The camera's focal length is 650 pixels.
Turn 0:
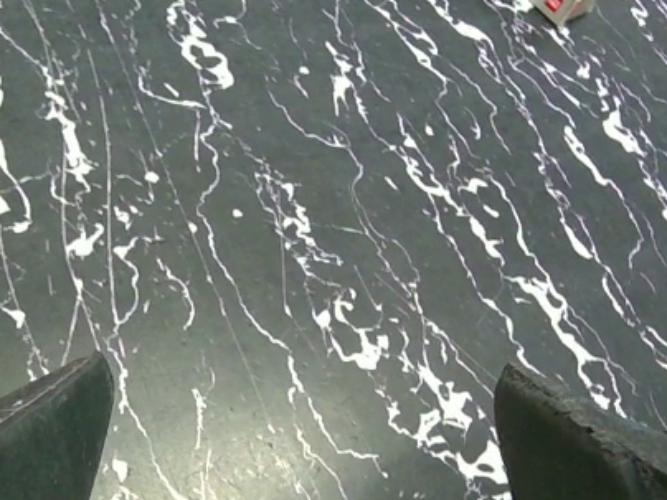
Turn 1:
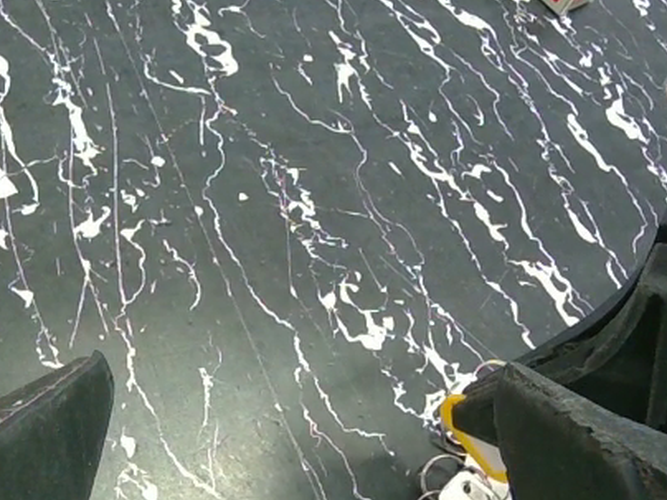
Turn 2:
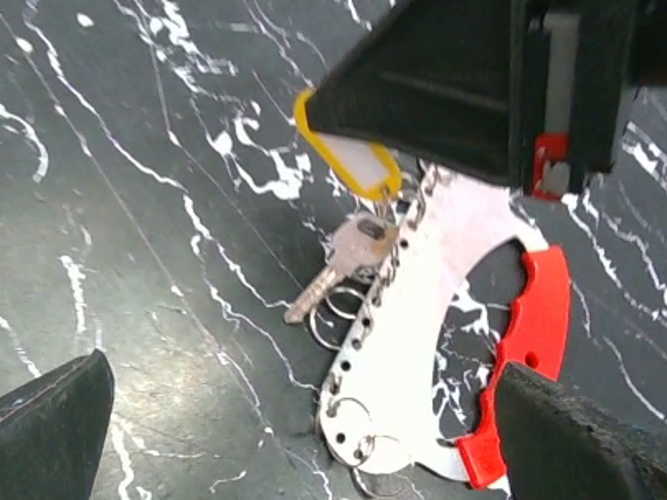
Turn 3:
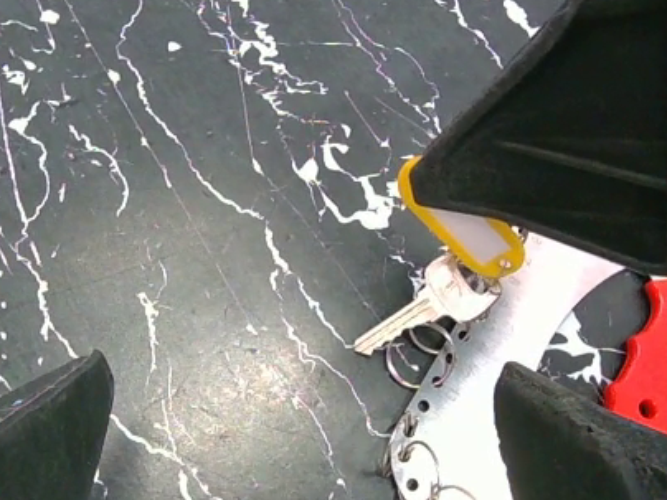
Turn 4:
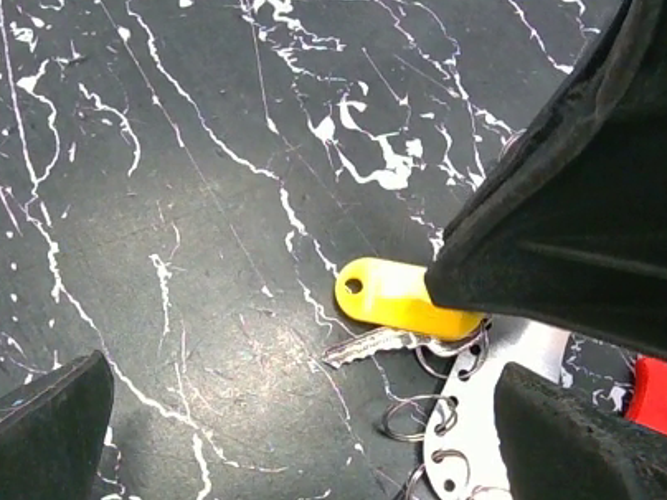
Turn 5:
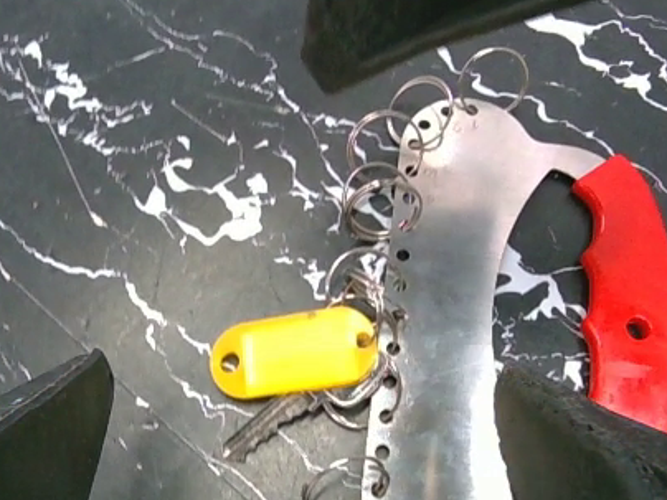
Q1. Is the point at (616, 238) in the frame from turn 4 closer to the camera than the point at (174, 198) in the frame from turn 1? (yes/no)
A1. yes

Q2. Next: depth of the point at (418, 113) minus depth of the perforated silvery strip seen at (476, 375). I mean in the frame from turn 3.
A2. about 0.038 meters

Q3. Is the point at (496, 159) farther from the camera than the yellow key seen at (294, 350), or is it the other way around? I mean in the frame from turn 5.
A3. the point at (496, 159)

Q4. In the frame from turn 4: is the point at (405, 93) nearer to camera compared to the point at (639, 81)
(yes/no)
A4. no

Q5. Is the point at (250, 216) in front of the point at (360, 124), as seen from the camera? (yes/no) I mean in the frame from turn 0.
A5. yes

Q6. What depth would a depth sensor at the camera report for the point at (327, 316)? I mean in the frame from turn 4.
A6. about 0.218 meters

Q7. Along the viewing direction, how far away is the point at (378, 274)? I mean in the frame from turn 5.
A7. about 0.203 meters

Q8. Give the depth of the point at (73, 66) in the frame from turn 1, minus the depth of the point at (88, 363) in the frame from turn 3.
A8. 0.224 meters

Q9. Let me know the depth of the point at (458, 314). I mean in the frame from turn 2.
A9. about 0.270 meters

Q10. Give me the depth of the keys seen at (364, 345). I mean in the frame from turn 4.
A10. about 0.213 meters

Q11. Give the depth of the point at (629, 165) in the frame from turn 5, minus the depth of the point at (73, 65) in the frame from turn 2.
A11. -0.038 meters

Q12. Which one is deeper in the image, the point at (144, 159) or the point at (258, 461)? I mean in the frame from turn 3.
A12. the point at (144, 159)

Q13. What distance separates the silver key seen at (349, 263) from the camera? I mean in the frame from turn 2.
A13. about 0.260 meters

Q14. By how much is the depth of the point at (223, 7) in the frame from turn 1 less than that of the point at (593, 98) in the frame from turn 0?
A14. 0.095 meters

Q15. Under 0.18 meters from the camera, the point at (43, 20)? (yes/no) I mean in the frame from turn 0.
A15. no

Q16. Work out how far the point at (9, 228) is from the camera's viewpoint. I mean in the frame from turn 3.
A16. about 0.218 meters

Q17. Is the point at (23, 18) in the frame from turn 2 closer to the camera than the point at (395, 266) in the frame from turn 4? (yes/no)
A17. no

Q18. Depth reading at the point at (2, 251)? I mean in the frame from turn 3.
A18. about 0.215 meters

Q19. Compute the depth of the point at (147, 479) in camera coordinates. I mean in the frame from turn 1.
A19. about 0.261 meters

